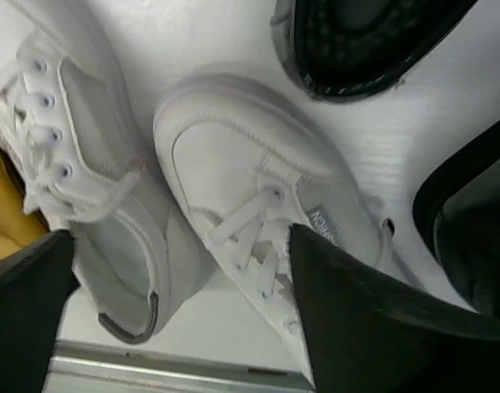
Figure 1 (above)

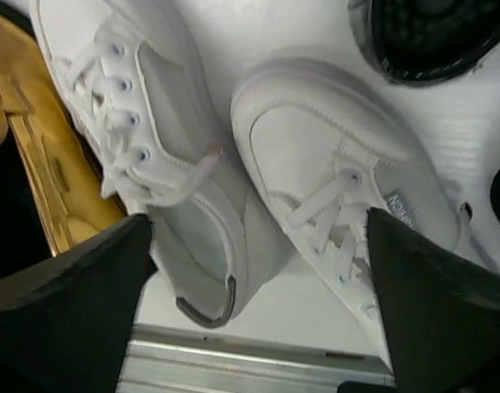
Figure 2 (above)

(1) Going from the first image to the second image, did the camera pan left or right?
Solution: Left.
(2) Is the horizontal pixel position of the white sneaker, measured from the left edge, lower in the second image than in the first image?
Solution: No.
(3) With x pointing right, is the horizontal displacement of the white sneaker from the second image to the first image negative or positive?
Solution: Negative.
